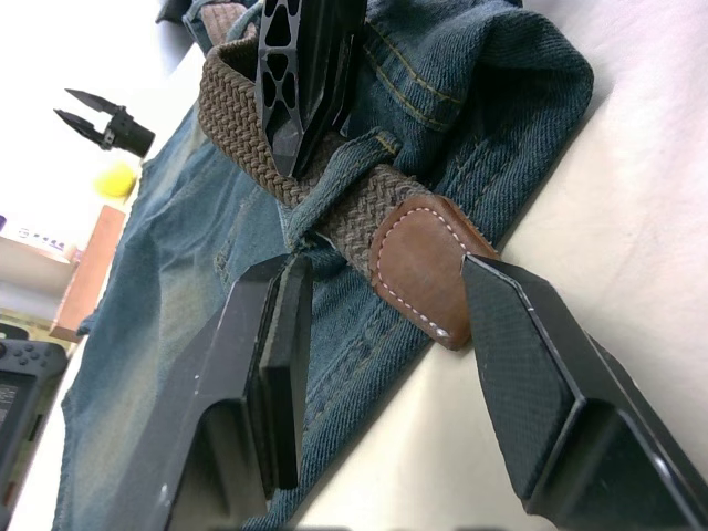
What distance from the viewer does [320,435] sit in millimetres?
124

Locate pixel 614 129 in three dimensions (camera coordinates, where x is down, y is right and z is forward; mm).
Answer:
(-30, 59, 96)

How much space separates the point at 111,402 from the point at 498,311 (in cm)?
29.8

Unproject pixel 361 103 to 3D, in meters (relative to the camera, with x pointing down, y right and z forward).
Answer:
(-0.056, 0.003, 0.150)

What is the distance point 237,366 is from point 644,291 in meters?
0.07

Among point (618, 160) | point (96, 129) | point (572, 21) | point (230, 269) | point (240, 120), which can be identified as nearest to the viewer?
point (618, 160)

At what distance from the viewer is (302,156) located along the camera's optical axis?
6.04 inches

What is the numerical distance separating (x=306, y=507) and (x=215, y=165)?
261 mm

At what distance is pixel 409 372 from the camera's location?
11.2 centimetres

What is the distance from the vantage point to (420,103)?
12.5 cm

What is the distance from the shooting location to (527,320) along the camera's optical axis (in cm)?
6.7

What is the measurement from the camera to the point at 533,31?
0.353 ft

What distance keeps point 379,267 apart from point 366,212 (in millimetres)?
19

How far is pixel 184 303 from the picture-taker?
0.846 ft

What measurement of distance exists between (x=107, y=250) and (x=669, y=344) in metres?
0.63

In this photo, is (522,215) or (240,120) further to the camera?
(240,120)

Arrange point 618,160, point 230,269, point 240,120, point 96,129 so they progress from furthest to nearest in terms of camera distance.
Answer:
point 96,129 → point 230,269 → point 240,120 → point 618,160

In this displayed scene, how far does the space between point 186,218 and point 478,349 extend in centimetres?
27.4

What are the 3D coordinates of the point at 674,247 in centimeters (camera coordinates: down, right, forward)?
(-0.3, 5.9, 7.7)

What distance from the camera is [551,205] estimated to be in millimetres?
103

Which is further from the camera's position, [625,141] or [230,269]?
[230,269]

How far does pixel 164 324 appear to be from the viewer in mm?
264

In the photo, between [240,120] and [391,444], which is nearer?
[391,444]
